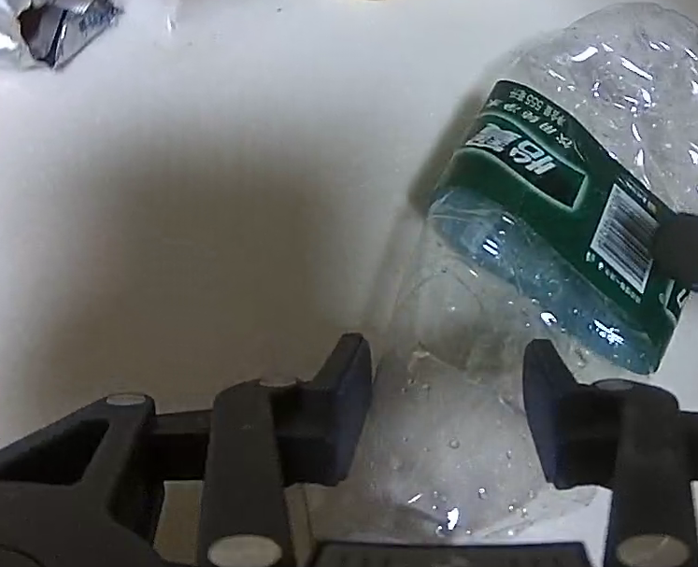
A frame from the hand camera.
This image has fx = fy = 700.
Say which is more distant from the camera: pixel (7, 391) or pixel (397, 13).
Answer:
That would be pixel (397, 13).
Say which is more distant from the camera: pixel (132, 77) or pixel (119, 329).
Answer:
That would be pixel (132, 77).
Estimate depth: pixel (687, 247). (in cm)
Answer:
It's roughly 17.7 centimeters from the lens.
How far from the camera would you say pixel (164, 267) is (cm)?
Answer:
Somewhere near 17.7 centimeters.
